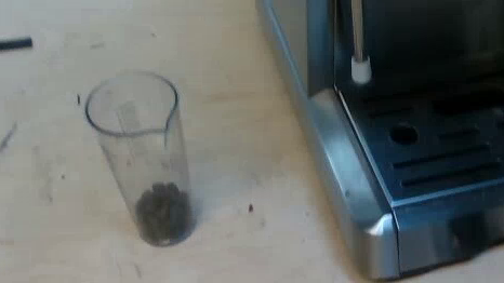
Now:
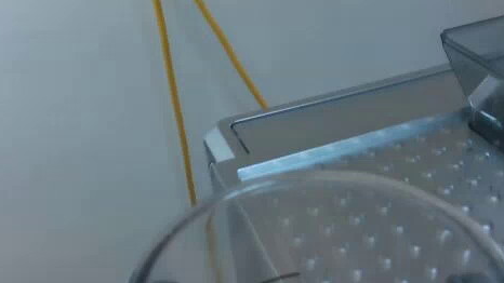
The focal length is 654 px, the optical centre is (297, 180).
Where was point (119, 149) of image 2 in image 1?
out of view
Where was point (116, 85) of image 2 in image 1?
out of view
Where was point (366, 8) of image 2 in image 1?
out of view
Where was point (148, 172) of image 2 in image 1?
out of view
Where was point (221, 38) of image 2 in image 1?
out of view
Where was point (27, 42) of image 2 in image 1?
out of view
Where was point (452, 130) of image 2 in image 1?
out of view
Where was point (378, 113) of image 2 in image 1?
out of view
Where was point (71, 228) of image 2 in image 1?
out of view
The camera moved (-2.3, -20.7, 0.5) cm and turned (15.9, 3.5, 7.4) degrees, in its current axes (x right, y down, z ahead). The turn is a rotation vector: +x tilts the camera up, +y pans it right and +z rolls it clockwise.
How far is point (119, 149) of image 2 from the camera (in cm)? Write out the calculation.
In image 1: out of view, so can't triangulate
Estimated depth ≈ 106.6 cm
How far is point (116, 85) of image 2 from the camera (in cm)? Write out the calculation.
In image 1: out of view, so can't triangulate
Estimated depth ≈ 101.5 cm
